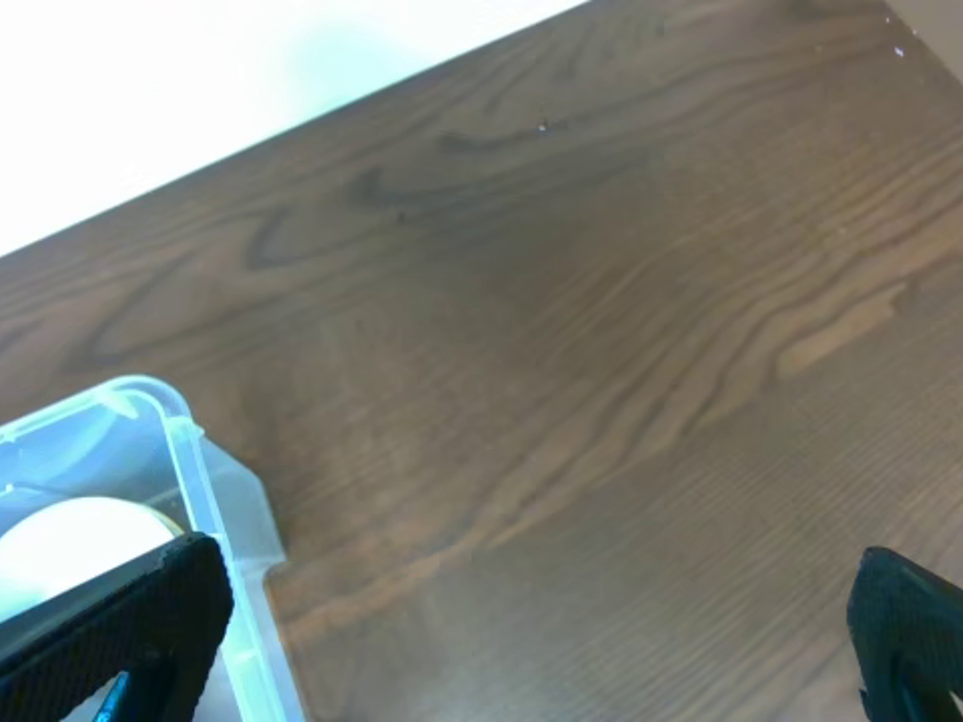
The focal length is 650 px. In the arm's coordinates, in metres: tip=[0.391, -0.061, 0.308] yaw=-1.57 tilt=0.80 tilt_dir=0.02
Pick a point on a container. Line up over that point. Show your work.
Container: pixel (115, 444)
Going straight down, the gripper lands at: (544, 607)
Offset right in the picture ≈ -0.214 m
Offset up in the picture ≈ 0.074 m
Picture right, in the arm's axes = (cos(yaw), sin(yaw)) = (cos(-1.57), sin(-1.57)) = (0.001, -1.000)
Picture up, in the arm's axes = (-sin(yaw), cos(yaw)) = (1.000, 0.001)
Move = offset right * picture right + offset up * picture up = -0.214 * (0.001, -1.000) + 0.074 * (1.000, 0.001) = (0.074, 0.214) m
New position = tip + move = (0.391, -0.061) + (0.074, 0.214) = (0.465, 0.153) m
Distance to move = sqrt(0.074^2 + 0.214^2) = 0.226 m
Lined up to begin with (within 0.02 m)? 0.226 >= 0.02, so no
